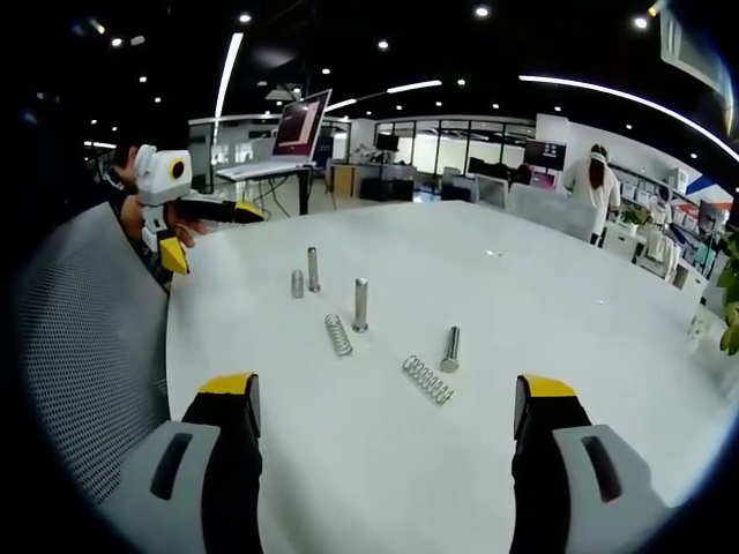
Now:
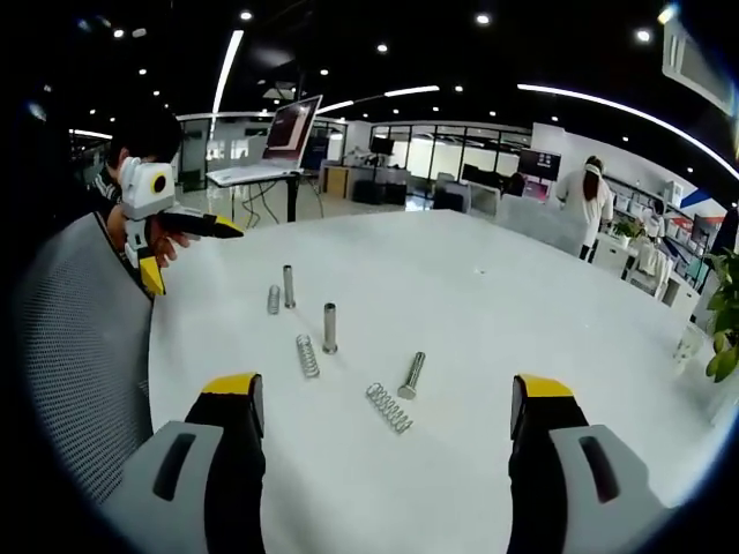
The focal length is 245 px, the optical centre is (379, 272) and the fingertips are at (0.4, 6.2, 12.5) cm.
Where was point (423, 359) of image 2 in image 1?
[458, 333]
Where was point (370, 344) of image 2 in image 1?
[400, 321]
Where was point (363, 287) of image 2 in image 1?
[386, 270]
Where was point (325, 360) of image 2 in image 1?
[356, 338]
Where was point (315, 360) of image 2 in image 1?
[347, 338]
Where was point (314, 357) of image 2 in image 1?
[345, 335]
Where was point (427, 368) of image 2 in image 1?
[461, 342]
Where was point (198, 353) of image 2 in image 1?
[219, 340]
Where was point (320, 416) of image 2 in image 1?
[356, 392]
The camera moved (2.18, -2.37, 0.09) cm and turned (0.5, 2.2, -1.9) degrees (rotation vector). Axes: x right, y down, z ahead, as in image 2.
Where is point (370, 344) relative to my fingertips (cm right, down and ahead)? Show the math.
Same point in image 1: (400, 321)
Lens distortion: too large to triangulate
Depth by eye: about 27.1 cm
Right of the camera: about -1.0 cm
Down from the camera: about 8.2 cm
From the fingertips = (right, down, depth) - fingertips = (-1.0, 8.2, 27.1) - (0.4, 6.2, 12.5) = (-1.4, 2.0, 14.6) cm
If I closed now, would that point be between the fingertips? no
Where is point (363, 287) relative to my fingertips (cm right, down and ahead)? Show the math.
Same point in image 1: (386, 270)
Lens distortion: small
Corrected for the turn = (386, 270) rotated by (-0.5, -2.2, 1.9) degrees = (377, 272)
Disparity in y = 272 - 287 = -15 px
Pixels from centre = 272 - 272 = 0 px
Depth = (focal length * move down - pixels from centre * move ahead) / disparity = (245 * (-2.37) - 0 * 0.09) / (-15) = (-580.65 - 0) / (-15) = -580.65 / (-15) = 38.7 cm
Right of the camera = (x - centre x) * depth / focal length = (363 - 379) * 38.7 / 245 = -2.5 cm
Down from the camera = (y - centre y) * depth / focal length = (287 - 272) * 38.7 / 245 = 2.4 cm
From the fingertips = (right, down, depth) - fingertips = (-2.5, 2.4, 38.7) - (0.4, 6.2, 12.5) = (-2.9, -3.8, 26.2) cm
If I closed now, would that point be between the fingertips? no
